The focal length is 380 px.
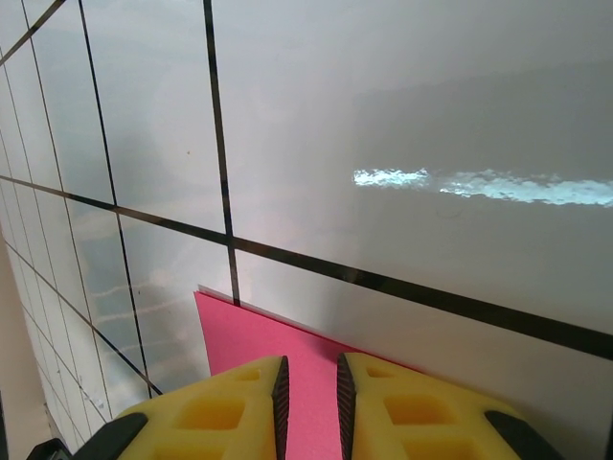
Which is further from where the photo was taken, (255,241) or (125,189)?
(125,189)

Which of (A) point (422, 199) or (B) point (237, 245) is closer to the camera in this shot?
(A) point (422, 199)

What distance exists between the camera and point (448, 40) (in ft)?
0.201

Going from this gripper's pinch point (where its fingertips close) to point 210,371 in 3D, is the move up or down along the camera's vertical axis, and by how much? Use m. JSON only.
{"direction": "down", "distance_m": 0.021}

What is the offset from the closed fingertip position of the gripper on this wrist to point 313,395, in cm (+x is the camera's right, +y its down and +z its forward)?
(0.0, 1.2, 1.5)

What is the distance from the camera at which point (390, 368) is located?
7.9cm

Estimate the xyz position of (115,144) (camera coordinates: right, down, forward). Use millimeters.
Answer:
(-87, -41, 172)

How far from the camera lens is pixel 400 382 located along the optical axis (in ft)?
0.239

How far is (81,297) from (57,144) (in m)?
0.115

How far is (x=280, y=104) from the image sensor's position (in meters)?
0.092

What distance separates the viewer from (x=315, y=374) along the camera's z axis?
0.342 feet

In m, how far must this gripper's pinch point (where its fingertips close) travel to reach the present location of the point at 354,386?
0.023

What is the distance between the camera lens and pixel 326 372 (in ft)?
0.331

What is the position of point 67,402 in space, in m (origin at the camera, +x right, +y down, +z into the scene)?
(-0.297, 0.209, 0.466)

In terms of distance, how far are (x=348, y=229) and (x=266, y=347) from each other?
0.177 ft

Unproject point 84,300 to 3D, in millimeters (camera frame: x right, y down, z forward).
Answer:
(-165, 49, 280)

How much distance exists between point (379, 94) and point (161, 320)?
151 millimetres

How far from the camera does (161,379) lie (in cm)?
19.7

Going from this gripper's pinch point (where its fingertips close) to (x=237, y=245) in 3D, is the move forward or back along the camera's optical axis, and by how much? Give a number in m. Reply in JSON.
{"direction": "forward", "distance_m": 0.026}

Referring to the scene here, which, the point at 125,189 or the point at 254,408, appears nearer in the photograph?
the point at 254,408

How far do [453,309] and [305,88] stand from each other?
56 millimetres

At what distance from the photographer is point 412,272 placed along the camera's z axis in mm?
76

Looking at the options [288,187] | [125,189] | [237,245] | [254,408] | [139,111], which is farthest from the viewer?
[125,189]

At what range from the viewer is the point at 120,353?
24.4cm

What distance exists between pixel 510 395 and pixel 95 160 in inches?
8.15

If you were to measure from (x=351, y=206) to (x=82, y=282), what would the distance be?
25.9 cm

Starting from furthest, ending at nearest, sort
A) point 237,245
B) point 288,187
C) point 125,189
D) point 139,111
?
point 125,189 > point 139,111 > point 237,245 > point 288,187
